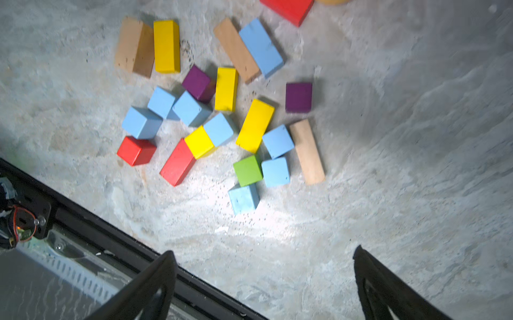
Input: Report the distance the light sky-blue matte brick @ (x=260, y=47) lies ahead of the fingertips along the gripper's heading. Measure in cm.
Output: approximately 19.2 centimetres
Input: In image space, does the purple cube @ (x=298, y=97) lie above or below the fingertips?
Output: above
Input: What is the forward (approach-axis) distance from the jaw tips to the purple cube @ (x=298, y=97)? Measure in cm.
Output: approximately 15.1 centimetres
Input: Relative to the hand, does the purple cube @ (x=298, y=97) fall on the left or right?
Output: right
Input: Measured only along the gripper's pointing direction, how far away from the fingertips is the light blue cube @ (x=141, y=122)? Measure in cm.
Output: approximately 16.6 centimetres
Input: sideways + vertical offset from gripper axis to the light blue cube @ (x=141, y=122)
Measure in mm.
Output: left: 158 millimetres, up: 21 millimetres
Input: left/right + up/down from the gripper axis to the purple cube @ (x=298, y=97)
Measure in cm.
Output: right: 4.1 centimetres, up: 5.4 centimetres
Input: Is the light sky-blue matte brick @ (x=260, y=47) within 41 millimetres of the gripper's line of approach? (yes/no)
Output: no
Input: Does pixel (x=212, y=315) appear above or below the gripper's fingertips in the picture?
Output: below
